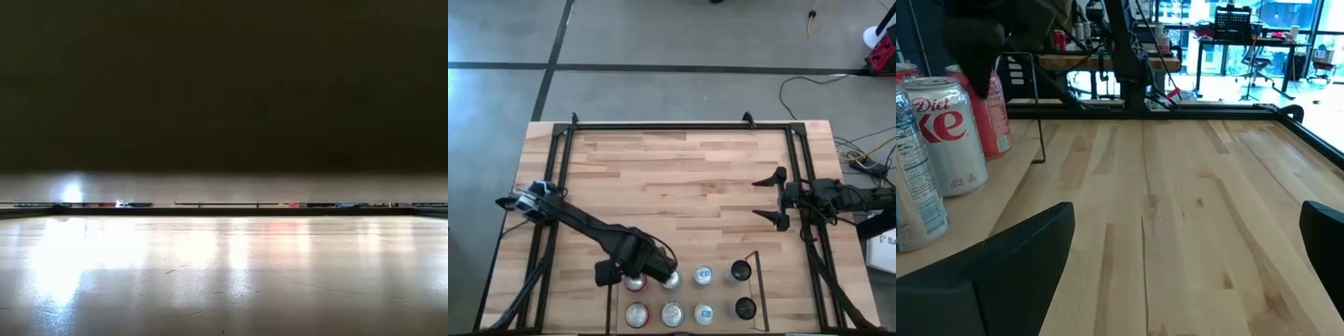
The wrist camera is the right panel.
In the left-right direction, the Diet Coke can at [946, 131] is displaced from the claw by 22.6 cm left.
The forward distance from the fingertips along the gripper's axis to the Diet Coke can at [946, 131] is 19.7 cm.
